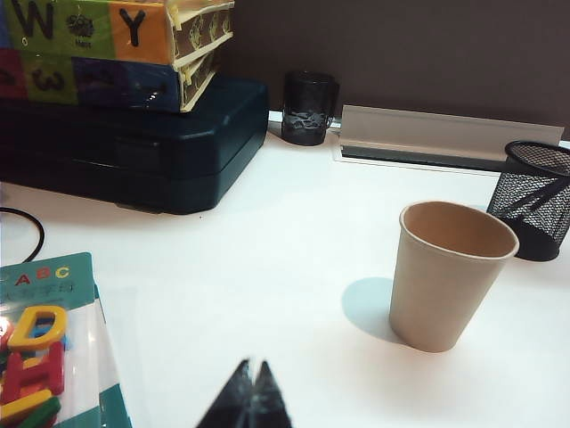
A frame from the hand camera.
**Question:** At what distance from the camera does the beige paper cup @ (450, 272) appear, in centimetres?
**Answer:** 25.3

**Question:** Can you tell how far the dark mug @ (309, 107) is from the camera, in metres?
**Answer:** 0.619

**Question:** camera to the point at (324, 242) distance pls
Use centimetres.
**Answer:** 41.1

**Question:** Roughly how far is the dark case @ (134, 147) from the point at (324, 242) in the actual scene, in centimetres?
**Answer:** 20.8

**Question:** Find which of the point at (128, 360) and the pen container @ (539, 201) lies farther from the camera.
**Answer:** pen container @ (539, 201)

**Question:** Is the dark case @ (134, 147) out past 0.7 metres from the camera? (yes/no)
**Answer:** no

